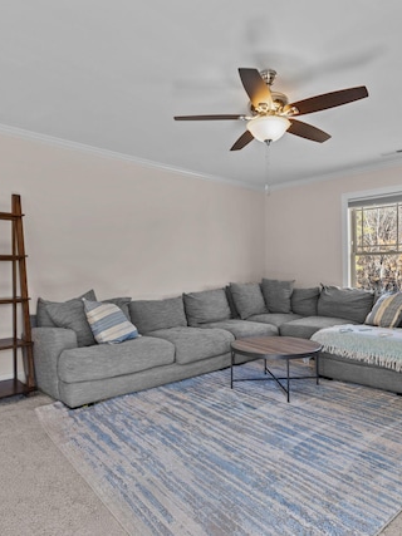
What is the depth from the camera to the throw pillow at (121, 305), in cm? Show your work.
Edges: (103, 300), (130, 318)
Physical size parallel to the image plane ~ 35.1 cm
Size in the image = sqrt((130 - 103)**2 + (318 - 300)**2) = 32 px
Focal length ~ 380 px
Distance from the camera = focal length * physical size / size in the image = 380 * 35.1 / 32 = 416.8 cm
